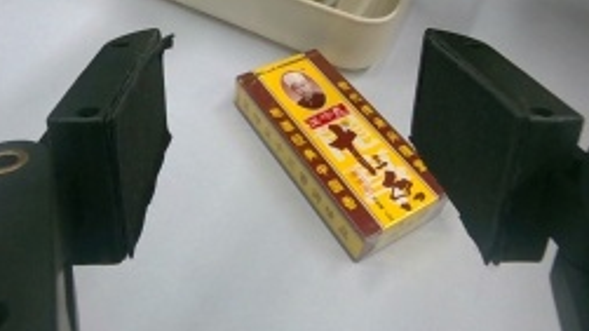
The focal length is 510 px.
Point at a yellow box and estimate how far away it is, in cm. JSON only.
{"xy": [355, 167], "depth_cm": 25.9}
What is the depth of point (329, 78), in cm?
30.4
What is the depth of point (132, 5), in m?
0.373
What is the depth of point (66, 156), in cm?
7.8
